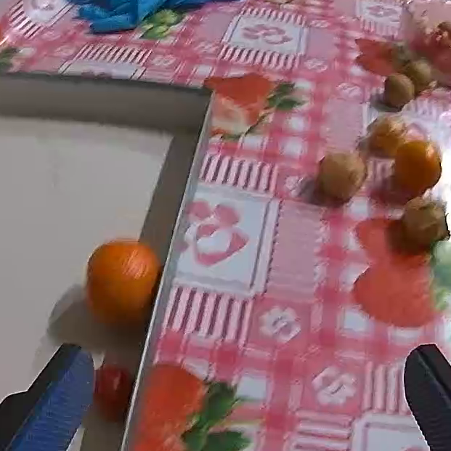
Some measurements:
Would you mind estimating how wide the orange near [120, 269] is? Answer in cm.
3
Depth to the orange near [120, 269], please. Answer in cm.
18
